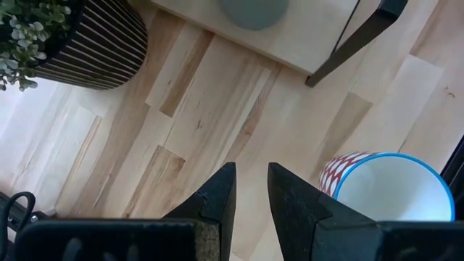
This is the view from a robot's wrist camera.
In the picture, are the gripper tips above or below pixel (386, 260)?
above
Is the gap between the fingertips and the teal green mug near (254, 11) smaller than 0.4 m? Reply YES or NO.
YES
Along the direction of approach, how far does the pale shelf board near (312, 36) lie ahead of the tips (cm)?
16.7 cm
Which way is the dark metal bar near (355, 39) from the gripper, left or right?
right
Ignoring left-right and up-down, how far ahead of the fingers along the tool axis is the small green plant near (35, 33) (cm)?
8.5 cm
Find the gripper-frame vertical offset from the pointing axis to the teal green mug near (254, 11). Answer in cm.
up: 9.2 cm
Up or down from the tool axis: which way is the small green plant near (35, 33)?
up
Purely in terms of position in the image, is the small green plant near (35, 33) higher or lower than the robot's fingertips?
higher
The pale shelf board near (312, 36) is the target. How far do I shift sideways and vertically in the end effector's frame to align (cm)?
right: 7.1 cm and up: 6.6 cm
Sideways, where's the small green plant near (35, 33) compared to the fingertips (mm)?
left: 153 mm
